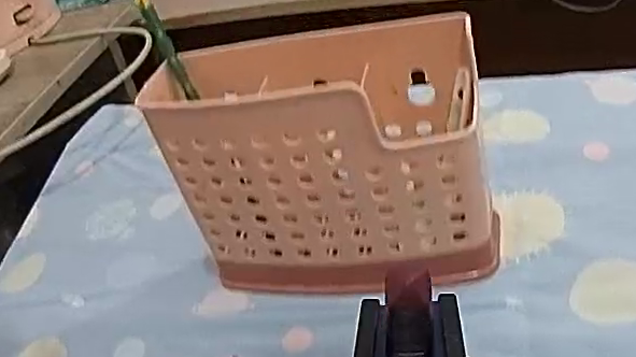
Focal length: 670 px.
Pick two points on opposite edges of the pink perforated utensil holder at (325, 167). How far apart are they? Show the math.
Physical size ≈ 16.3 cm
Edge pixels: (302, 33), (338, 294)
Apparent size = √((338 - 302)² + (294 - 33)²) = 263 px
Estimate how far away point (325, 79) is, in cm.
39.6
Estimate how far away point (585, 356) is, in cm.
34.0
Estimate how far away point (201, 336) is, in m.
0.40
